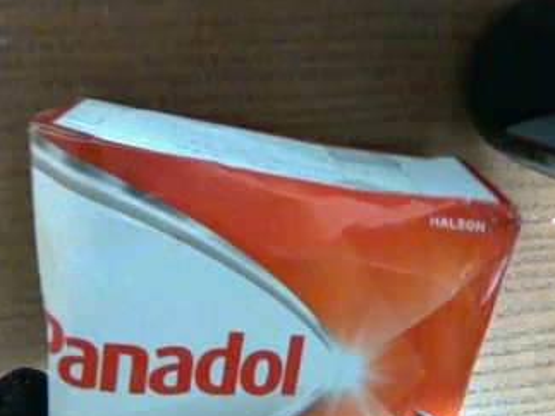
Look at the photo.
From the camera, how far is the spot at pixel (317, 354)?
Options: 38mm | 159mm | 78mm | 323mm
78mm
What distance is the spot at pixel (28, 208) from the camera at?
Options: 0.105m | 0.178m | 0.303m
0.105m
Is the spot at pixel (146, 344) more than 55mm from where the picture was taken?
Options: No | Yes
Yes
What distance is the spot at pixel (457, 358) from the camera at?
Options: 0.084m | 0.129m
0.084m
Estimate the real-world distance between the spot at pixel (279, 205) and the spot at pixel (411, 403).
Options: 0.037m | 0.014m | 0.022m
0.037m
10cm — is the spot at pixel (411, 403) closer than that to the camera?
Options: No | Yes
Yes
